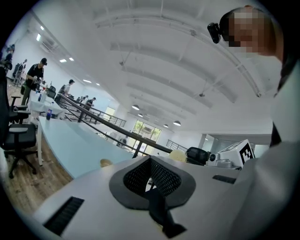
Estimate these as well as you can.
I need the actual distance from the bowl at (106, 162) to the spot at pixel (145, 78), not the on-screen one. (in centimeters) Around 415.7 centimeters.
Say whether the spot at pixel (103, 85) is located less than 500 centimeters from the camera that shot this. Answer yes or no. Yes
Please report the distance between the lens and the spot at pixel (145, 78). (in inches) Around 142.8 inches.
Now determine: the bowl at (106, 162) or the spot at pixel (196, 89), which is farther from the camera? The more distant is the spot at pixel (196, 89).
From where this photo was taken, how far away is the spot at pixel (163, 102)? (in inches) Its depth is about 199.7 inches.
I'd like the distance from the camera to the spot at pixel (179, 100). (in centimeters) Close to 422.9 centimeters.
